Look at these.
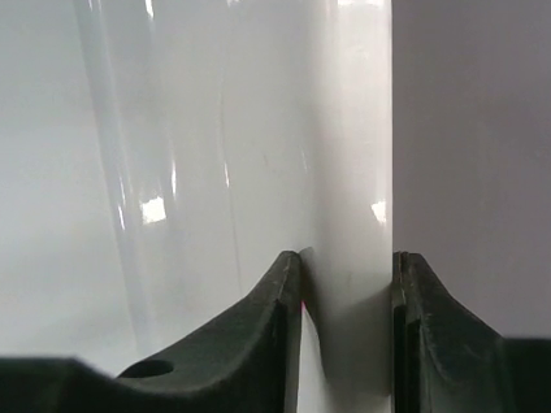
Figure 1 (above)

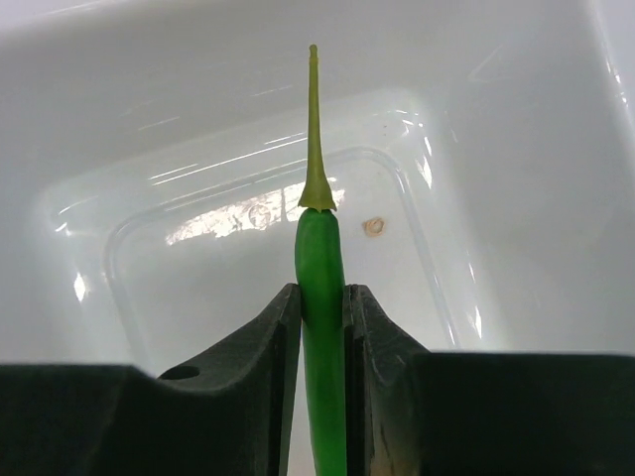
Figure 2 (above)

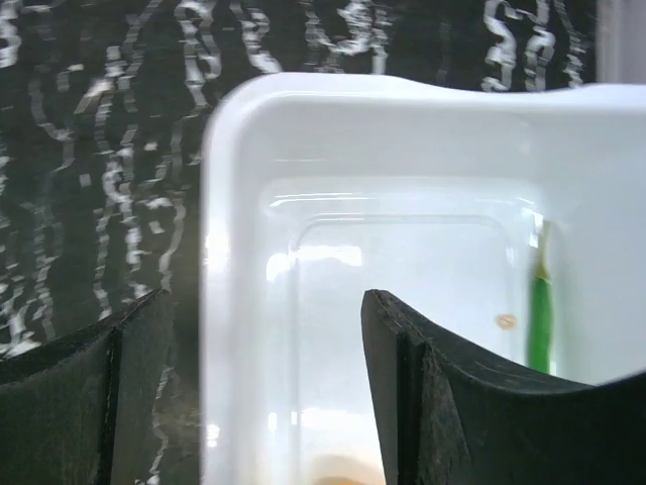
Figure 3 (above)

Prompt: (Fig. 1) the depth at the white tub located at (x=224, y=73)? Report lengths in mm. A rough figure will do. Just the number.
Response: 242

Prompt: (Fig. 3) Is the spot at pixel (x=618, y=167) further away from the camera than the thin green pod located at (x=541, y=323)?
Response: nope

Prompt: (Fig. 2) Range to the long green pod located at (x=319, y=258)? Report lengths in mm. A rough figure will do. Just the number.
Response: 137

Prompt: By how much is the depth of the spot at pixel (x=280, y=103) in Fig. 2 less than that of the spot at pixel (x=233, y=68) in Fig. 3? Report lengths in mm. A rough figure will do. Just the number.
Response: 115

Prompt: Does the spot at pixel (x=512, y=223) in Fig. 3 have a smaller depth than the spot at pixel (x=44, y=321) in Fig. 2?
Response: nope

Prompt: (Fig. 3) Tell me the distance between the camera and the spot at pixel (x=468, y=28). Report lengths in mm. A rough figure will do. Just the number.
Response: 416

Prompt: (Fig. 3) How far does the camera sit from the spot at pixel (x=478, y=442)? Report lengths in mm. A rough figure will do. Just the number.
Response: 64

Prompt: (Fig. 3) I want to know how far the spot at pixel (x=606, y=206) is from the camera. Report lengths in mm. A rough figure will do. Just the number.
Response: 344

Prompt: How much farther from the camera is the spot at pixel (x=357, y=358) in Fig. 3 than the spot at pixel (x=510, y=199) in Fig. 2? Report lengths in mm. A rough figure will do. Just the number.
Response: 133

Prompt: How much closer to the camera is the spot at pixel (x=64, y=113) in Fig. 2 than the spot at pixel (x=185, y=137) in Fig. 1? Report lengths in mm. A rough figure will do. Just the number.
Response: 73

